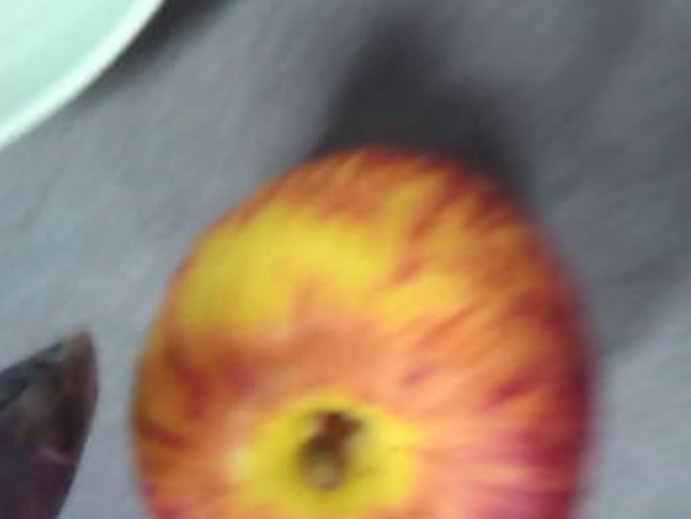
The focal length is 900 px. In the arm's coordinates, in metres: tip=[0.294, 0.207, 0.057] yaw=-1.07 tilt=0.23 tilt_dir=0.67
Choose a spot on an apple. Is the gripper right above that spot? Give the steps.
Apple: pixel (361, 405)
Going straight down, the gripper lands at: (413, 358)
Gap right in the picture ≈ -0.006 m
Gap up in the picture ≈ -0.001 m
Picture right, in the arm's axes = (cos(yaw), sin(yaw)) = (cos(-1.07), sin(-1.07)) = (0.480, -0.877)
Picture up, in the arm's axes = (-sin(yaw), cos(yaw)) = (0.877, 0.480)
Move = gap right × picture right + gap up × picture up = -0.006 × (0.480, -0.877) + (-0.001) × (0.877, 0.480) = (-0.004, 0.005) m
Goal = tip + move = (0.294, 0.207) + (-0.004, 0.005) = (0.290, 0.212) m
Distance to move = √((-0.004)² + 0.005²) = 0.006 m
Lined up (within 0.02 m)? 0.006 < 0.02, so yes
